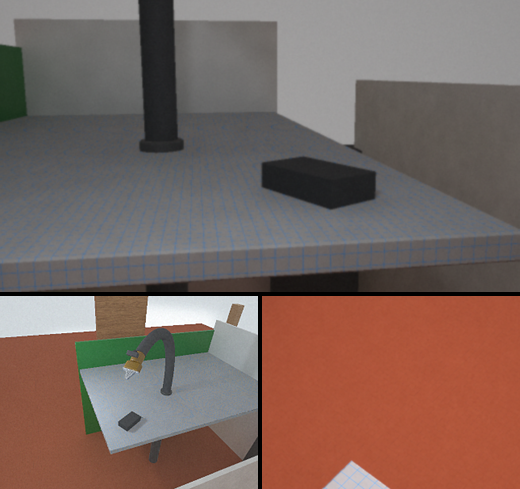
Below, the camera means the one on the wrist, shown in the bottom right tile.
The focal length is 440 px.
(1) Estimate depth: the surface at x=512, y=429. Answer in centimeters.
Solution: 158.1
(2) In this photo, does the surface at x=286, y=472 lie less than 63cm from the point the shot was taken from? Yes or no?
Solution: No
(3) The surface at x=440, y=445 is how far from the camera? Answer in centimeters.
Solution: 153.5
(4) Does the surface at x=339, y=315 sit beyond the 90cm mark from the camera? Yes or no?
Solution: Yes
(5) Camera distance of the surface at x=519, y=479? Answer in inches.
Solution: 57.0
